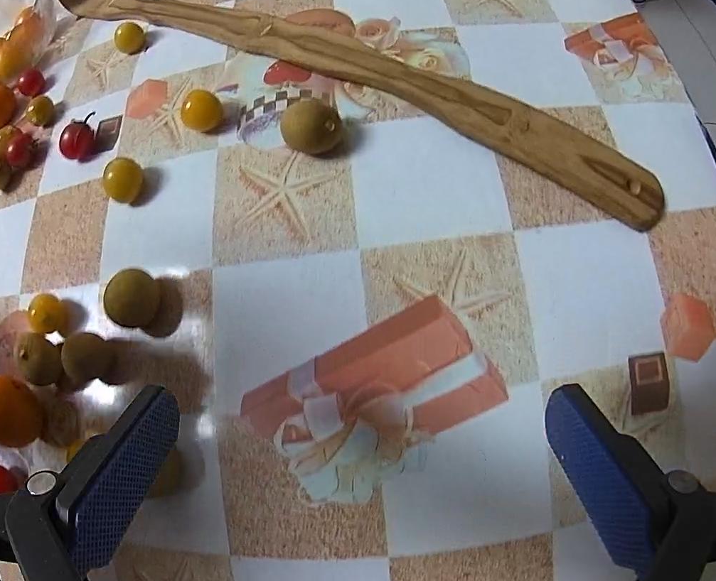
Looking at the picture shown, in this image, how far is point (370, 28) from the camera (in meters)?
0.21

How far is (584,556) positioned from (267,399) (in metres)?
0.15

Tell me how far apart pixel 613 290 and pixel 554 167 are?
0.196ft

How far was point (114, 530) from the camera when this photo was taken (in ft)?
0.23

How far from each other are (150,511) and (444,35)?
28.3 centimetres

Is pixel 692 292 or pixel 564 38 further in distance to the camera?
pixel 564 38

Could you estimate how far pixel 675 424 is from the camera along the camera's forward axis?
145mm

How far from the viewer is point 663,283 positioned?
0.16m

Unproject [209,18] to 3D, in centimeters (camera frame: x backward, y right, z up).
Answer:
(-22.3, -9.4, 16.8)

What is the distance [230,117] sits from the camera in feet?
0.69

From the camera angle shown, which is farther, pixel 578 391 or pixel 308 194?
pixel 308 194

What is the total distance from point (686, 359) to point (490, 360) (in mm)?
93

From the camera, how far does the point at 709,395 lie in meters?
0.14

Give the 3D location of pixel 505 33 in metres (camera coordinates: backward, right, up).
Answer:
(-0.204, 0.083, 0.143)

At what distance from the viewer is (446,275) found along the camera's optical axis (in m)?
0.18

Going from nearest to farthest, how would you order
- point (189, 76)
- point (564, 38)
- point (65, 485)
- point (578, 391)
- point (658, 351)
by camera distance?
1. point (65, 485)
2. point (578, 391)
3. point (658, 351)
4. point (564, 38)
5. point (189, 76)

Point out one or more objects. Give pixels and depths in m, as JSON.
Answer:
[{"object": "orange", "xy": [9, 408], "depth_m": 0.153}]

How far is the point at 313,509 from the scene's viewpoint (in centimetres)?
15.8
